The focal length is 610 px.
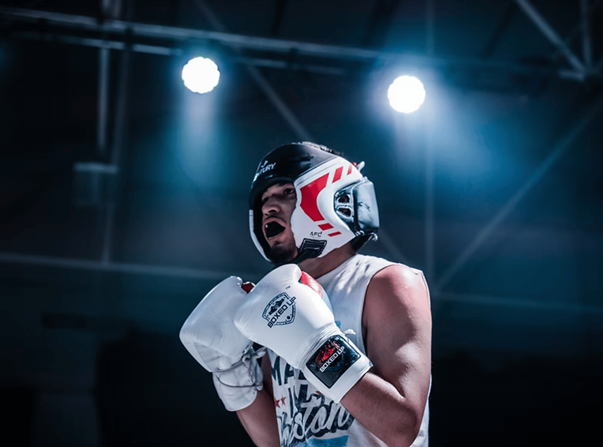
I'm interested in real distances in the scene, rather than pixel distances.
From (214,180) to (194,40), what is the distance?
196 cm

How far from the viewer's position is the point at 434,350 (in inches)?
81.4

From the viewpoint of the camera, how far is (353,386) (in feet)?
4.93

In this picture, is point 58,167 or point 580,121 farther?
point 58,167

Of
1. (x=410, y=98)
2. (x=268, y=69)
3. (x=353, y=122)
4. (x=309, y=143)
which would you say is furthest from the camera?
(x=353, y=122)

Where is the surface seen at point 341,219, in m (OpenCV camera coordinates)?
(0.13, -0.01, 1.95)

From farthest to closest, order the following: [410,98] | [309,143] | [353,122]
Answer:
[353,122]
[410,98]
[309,143]

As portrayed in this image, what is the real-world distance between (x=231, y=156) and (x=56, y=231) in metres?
1.78

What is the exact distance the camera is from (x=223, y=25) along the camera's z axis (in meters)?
5.67

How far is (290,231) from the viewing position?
78.4 inches

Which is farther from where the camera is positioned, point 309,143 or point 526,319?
point 526,319

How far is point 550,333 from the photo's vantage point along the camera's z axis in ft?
18.6

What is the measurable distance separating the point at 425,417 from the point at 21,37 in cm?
388

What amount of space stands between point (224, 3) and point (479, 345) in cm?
394

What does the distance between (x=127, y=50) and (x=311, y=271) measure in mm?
2911

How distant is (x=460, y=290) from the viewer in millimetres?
5664

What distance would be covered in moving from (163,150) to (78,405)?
2423mm

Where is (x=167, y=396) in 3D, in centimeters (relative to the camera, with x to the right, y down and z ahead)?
(-116, 149, 528)

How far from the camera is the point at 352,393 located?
1502mm

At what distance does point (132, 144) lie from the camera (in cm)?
596

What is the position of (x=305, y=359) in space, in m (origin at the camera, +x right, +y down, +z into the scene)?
(0.01, 0.35, 1.55)

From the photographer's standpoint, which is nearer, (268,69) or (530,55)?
(268,69)

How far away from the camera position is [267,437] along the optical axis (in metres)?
1.98
